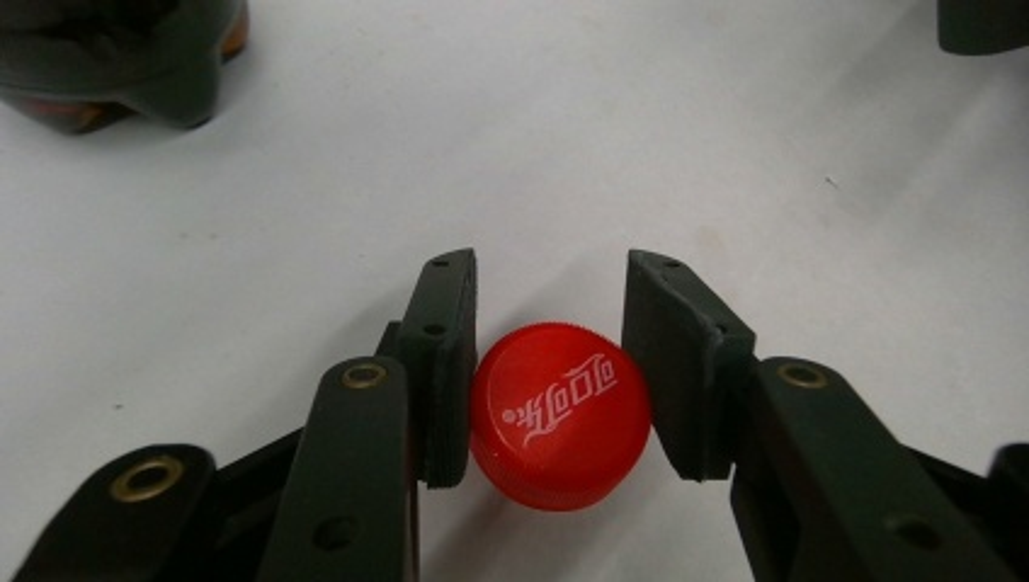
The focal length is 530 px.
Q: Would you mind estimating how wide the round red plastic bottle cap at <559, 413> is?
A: 3.0 centimetres
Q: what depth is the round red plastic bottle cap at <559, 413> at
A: 8.6 centimetres
